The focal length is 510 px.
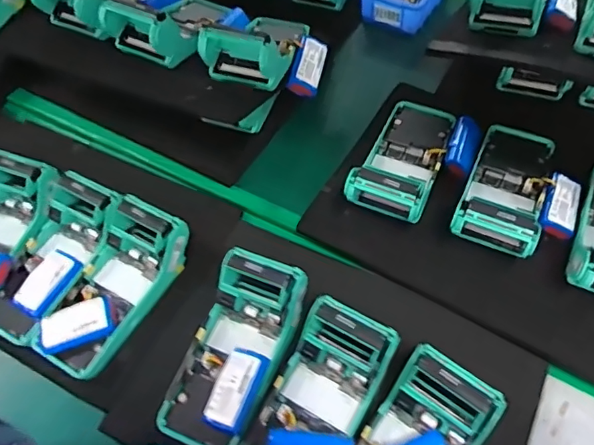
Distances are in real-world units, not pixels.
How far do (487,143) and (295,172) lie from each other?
23.0cm

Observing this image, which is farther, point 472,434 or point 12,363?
point 12,363

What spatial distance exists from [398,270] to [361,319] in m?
0.118

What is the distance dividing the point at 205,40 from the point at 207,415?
1.172ft

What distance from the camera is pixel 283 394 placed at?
1.479 ft

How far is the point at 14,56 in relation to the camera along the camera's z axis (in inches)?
26.33

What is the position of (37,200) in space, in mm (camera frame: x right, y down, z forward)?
(-277, -24, 547)

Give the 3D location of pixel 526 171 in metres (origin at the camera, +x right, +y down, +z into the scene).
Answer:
(0.248, -0.055, 0.540)

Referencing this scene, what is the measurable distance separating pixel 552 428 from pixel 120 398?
385 mm

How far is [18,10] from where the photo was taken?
669mm

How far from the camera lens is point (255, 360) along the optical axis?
44.2 cm

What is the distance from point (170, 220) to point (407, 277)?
0.248m

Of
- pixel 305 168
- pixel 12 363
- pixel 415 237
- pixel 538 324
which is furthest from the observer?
pixel 12 363

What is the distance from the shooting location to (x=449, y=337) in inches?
19.45

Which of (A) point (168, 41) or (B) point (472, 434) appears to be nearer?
(B) point (472, 434)

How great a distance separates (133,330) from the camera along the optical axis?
0.502 metres

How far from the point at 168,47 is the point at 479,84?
372 millimetres

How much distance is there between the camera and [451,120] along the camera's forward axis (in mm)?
588

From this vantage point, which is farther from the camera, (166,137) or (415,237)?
(166,137)

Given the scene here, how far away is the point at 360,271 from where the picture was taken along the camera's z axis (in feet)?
1.693

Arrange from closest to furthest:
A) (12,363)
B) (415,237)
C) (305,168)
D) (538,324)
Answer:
(538,324) < (415,237) < (305,168) < (12,363)

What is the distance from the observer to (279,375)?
1.479 ft

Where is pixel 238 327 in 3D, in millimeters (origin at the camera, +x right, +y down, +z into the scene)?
(-56, 100, 489)
